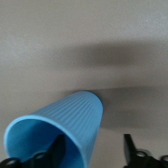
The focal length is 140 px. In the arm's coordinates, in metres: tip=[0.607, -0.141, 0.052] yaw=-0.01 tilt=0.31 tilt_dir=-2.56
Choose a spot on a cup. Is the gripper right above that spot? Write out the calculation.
Cup: pixel (70, 114)
Where the gripper would land: (94, 139)
Gap right in the image ≈ -0.014 m
Gap up in the image ≈ 0.042 m
Image right, in the arm's axes = (cos(yaw), sin(yaw)) = (cos(-0.01), sin(-0.01)) = (1.000, -0.010)
Image up, in the arm's axes = (-sin(yaw), cos(yaw)) = (0.010, 1.000)
Move = gap right × image right + gap up × image up = -0.014 × (1.000, -0.010) + 0.042 × (0.010, 1.000) = (-0.014, 0.042) m
Goal = tip + move = (0.607, -0.141) + (-0.014, 0.042) = (0.593, -0.099) m
Length of the move = √((-0.014)² + 0.042²) = 0.044 m
Lined up (within 0.02 m)? 0.044 ≥ 0.02, so no
